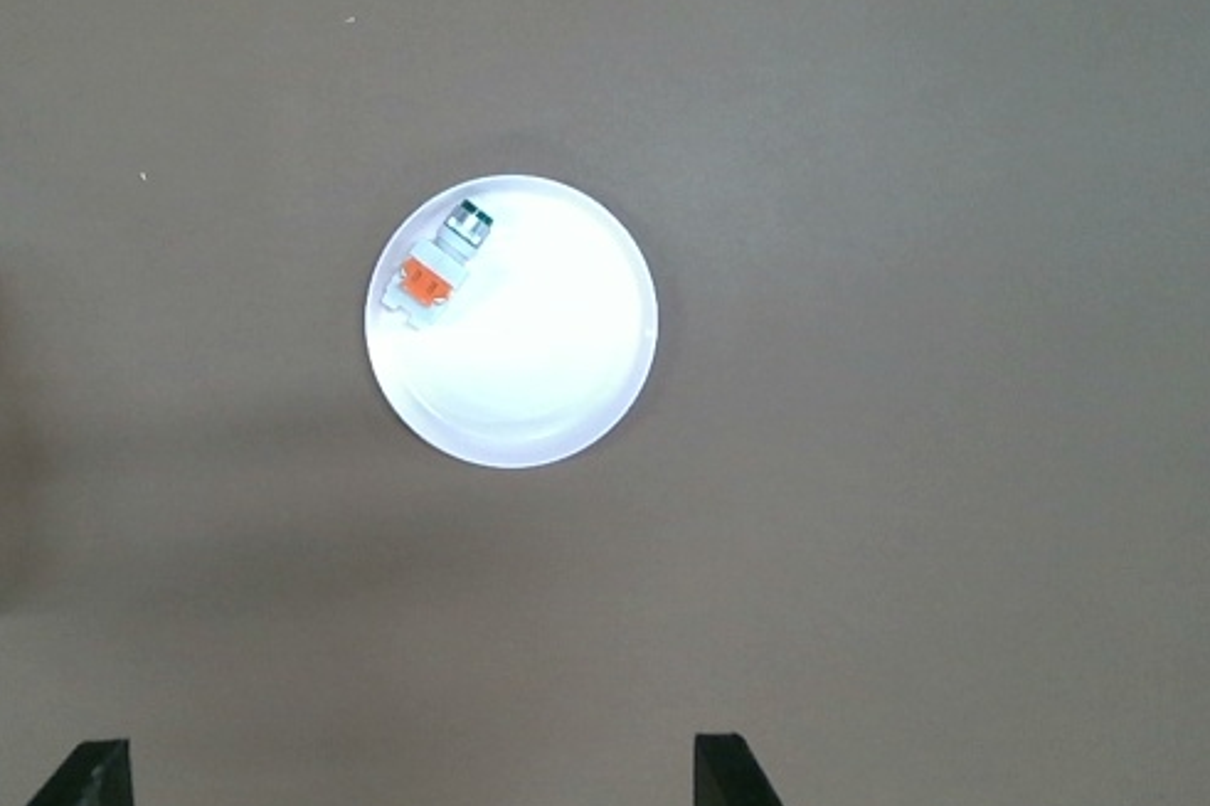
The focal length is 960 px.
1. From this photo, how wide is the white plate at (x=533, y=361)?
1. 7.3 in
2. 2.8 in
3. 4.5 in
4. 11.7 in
1.
